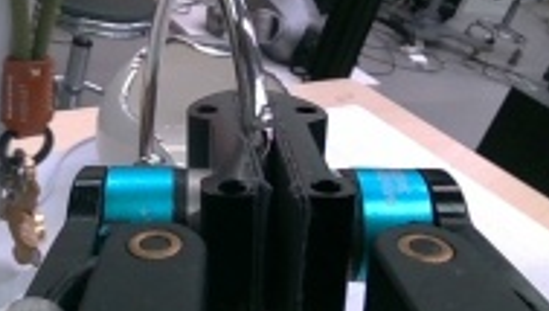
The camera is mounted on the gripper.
Find out if the surface at x=428, y=36 is farther than 600 centimeters from the camera
Reply YES or NO.
NO
Can you see a small charm? Reply YES or NO.
YES
From the surface at x=457, y=126, how far is the surface at x=495, y=228 in cm? Leave out the unit.
223
